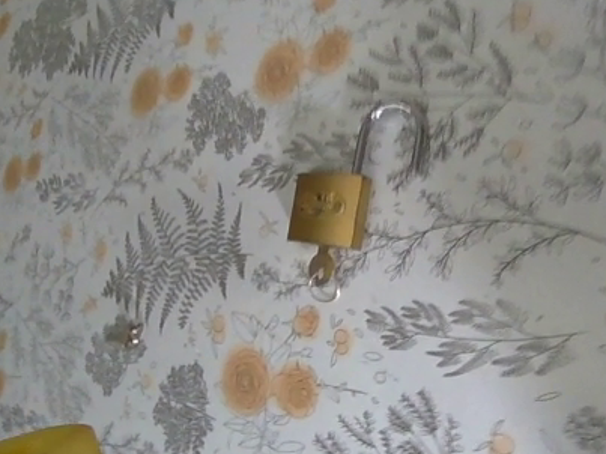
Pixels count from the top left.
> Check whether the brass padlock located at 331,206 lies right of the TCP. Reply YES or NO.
NO
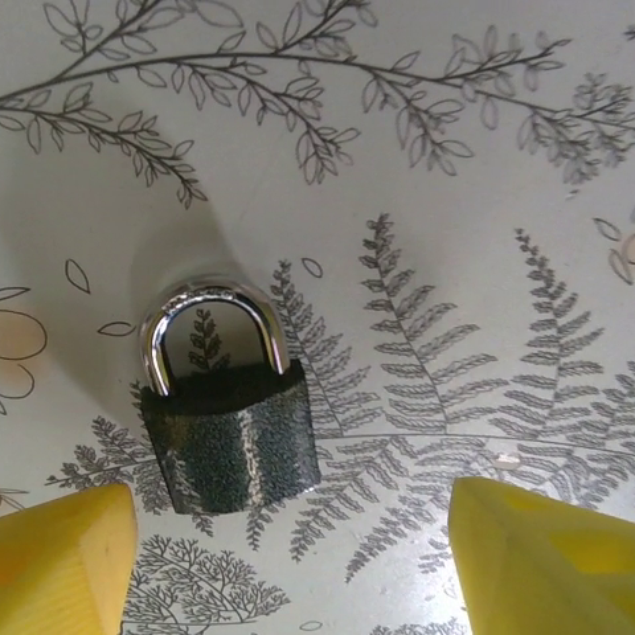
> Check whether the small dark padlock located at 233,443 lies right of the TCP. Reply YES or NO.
NO
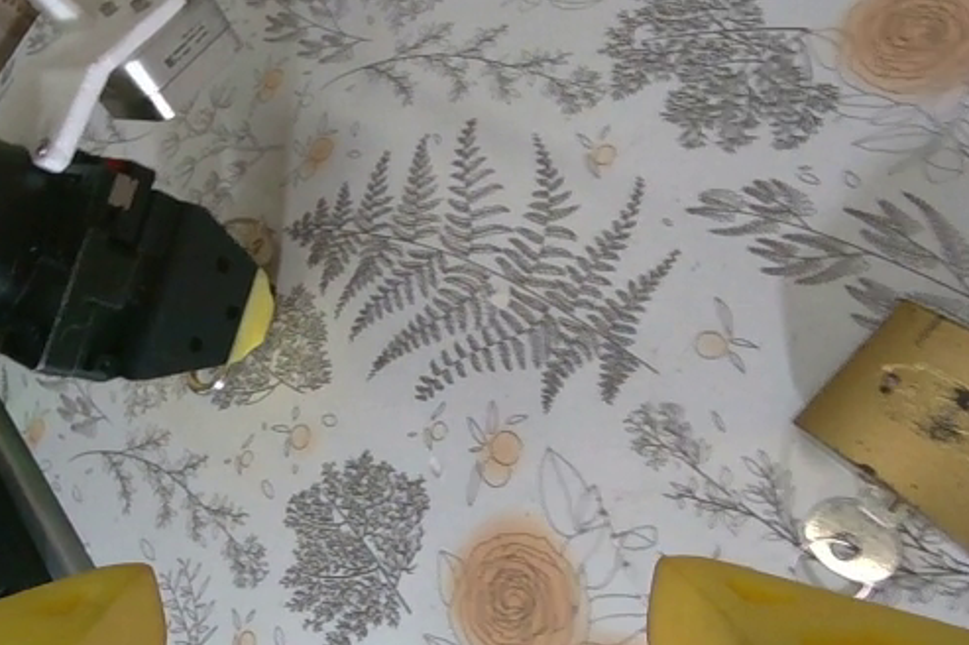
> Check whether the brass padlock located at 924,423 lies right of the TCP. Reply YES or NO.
YES
